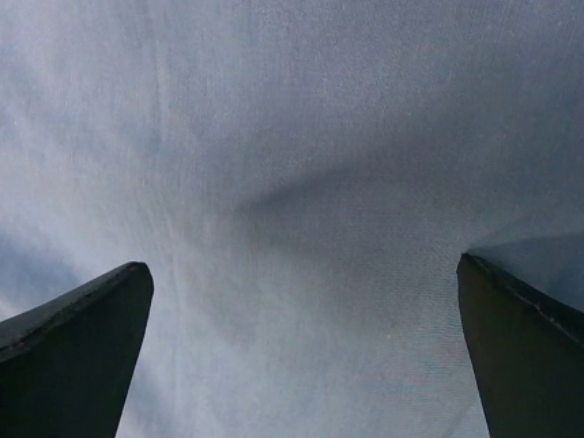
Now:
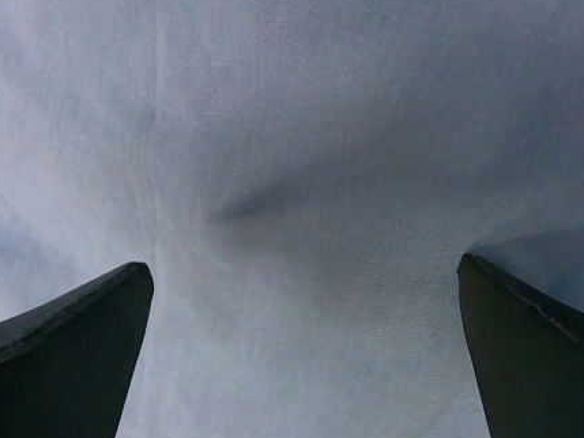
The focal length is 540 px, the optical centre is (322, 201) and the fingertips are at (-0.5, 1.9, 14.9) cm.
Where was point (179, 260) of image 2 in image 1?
[195, 276]
